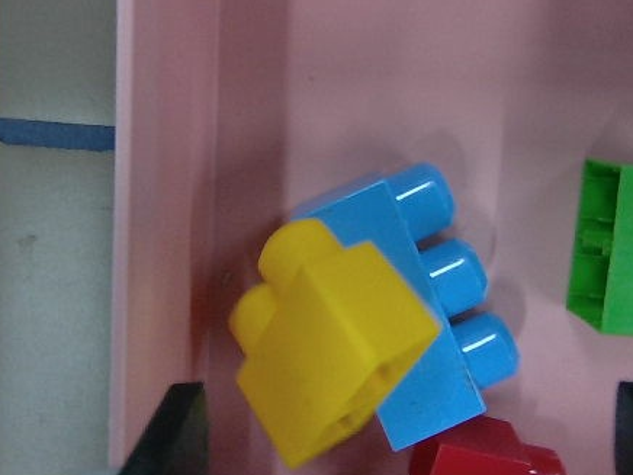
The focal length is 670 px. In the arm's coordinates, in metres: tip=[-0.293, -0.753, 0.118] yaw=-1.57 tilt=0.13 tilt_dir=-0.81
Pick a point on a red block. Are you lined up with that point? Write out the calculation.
Red block: at (492, 468)
Spot straight below the gripper: (397, 347)
Error right in the image ≈ 0.042 m
Error up in the image ≈ -0.066 m
Image right, in the arm's axes = (cos(yaw), sin(yaw)) = (cos(-1.57), sin(-1.57)) = (0.001, -1.000)
Image up, in the arm's axes = (-sin(yaw), cos(yaw)) = (1.000, 0.001)
Move = error right * image right + error up * image up = 0.042 * (0.001, -1.000) + (-0.066) * (1.000, 0.001) = (-0.066, -0.042) m
New position = tip + move = (-0.293, -0.753) + (-0.066, -0.042) = (-0.359, -0.795) m
Distance to move = sqrt((-0.066)^2 + (-0.042)^2) = 0.078 m
Lined up (within 0.02 m)? 0.078 >= 0.02, so no
